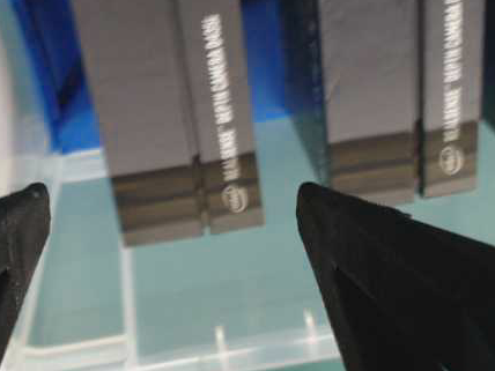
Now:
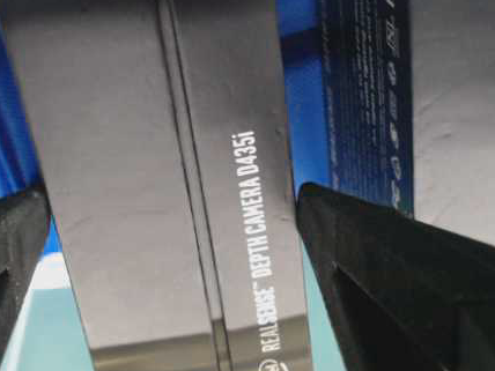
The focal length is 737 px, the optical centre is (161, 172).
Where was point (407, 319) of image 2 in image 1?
on the gripper
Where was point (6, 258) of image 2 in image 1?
on the gripper
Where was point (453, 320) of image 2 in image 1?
on the gripper
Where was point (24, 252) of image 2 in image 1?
on the gripper
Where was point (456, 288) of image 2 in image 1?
on the gripper
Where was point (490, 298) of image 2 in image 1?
on the gripper
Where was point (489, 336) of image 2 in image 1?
on the gripper
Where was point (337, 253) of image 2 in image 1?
on the gripper
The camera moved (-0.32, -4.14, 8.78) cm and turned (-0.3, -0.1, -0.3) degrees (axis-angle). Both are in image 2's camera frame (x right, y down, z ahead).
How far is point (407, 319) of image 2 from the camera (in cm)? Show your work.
In image 1: it moves with the camera, so can't triangulate
Estimated depth ~ 10.6 cm
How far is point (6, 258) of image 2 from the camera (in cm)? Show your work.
In image 1: it moves with the camera, so can't triangulate
Estimated depth ~ 13.8 cm
